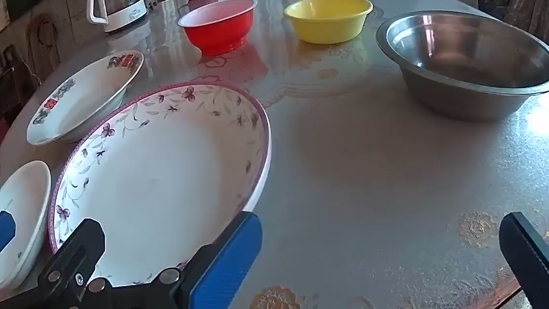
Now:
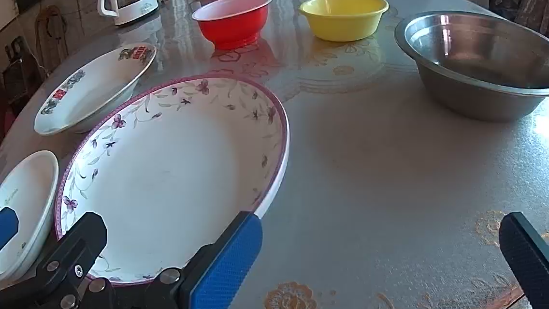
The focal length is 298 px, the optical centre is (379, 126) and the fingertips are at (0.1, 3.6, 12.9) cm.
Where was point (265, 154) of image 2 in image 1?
[249, 160]
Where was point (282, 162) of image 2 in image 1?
[264, 168]
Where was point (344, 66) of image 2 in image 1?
[329, 69]
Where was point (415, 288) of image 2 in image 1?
[397, 291]
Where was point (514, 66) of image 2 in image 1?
[499, 65]
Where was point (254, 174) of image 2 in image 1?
[238, 180]
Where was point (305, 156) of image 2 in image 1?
[289, 161]
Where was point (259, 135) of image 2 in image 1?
[243, 141]
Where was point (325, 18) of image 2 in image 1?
[310, 21]
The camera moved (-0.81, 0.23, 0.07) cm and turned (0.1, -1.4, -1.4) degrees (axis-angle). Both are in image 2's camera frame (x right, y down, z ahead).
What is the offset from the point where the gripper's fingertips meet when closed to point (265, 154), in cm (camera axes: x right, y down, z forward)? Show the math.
Same point in image 1: (249, 160)
Lens distortion: small
Corrected for the turn = (249, 160) rotated by (-0.1, 1.4, 1.4) degrees = (257, 157)
Disparity in x = 257 - 265 = -8 px, too small to triangulate
Estimated depth: about 19.4 cm
Right of the camera: about -7.8 cm
Down from the camera: about 1.9 cm
Offset = (right, down, depth) - fingertips = (-7.8, 1.9, 19.4) - (0.1, 3.6, 12.9) = (-7.9, -1.7, 6.5) cm
Would the fingertips close on that exact spot? no
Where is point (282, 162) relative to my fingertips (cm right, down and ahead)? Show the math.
Same point in image 1: (264, 168)
Lens distortion: too large to triangulate
Estimated depth: about 16.3 cm
Right of the camera: about -5.5 cm
Down from the camera: about 2.0 cm
Offset = (right, down, depth) - fingertips = (-5.5, 2.0, 16.3) - (0.1, 3.6, 12.9) = (-5.6, -1.6, 3.4) cm
Would the fingertips close on that exact spot? no
